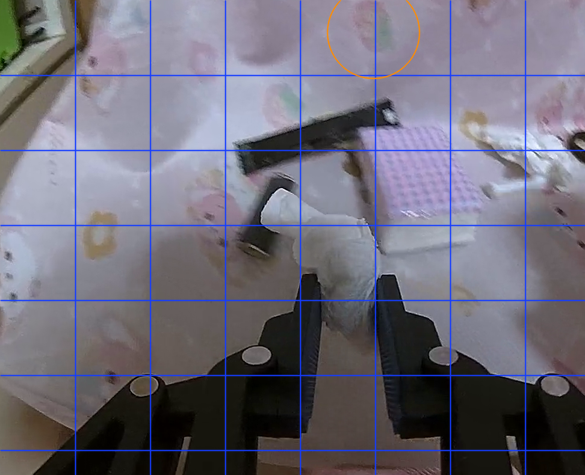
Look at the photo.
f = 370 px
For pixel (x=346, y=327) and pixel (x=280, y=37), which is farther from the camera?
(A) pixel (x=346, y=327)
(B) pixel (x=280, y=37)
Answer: (B) pixel (x=280, y=37)
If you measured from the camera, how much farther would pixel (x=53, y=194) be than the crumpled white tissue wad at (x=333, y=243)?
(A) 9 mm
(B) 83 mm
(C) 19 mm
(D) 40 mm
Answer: (B) 83 mm
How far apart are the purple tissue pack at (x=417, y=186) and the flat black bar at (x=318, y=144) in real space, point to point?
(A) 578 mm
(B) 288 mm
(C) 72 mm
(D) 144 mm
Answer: (C) 72 mm
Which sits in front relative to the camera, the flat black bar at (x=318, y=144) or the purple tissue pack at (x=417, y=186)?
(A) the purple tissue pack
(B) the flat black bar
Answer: (A) the purple tissue pack
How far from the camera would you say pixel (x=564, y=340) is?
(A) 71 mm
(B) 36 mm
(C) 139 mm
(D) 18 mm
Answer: (C) 139 mm
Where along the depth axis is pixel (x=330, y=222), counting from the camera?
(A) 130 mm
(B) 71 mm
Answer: (A) 130 mm
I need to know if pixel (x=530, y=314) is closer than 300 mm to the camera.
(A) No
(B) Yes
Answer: (B) Yes
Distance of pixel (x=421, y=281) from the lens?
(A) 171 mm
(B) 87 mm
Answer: (A) 171 mm
